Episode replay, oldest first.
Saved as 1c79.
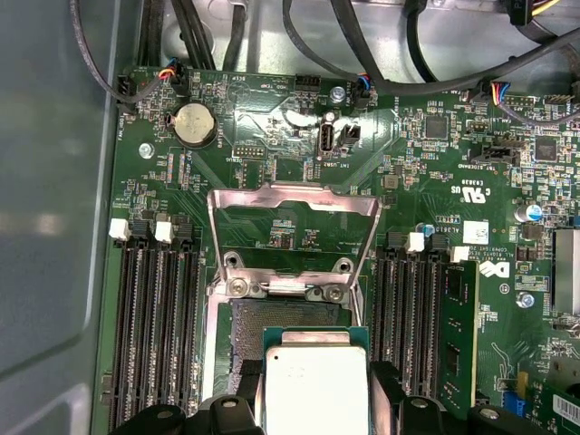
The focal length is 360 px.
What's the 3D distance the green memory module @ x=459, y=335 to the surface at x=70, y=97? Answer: 7.6 in.
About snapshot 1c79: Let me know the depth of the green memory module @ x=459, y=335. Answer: 6.2 in.
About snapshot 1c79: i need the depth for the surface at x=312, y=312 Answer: 6.8 in.
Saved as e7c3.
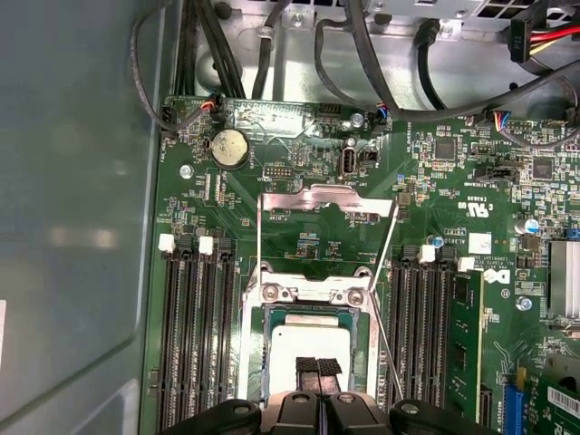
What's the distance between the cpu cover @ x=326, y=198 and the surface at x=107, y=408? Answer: 5.7 in.
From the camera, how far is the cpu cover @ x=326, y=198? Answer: 6.1 in.
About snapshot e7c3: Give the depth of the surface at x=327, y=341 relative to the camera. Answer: 7.5 in.
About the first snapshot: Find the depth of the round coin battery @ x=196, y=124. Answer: 6.9 in.
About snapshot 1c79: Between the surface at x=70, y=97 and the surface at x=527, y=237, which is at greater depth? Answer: The surface at x=527, y=237.
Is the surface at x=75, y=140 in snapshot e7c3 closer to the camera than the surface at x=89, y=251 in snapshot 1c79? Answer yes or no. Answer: Yes.
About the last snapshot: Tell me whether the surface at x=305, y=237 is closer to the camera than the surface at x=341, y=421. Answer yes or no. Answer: No.
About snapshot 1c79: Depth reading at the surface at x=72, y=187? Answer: 5.9 in.
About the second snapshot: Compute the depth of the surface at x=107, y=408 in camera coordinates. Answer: 6.7 in.
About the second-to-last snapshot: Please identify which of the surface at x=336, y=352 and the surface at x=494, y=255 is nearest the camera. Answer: The surface at x=336, y=352.
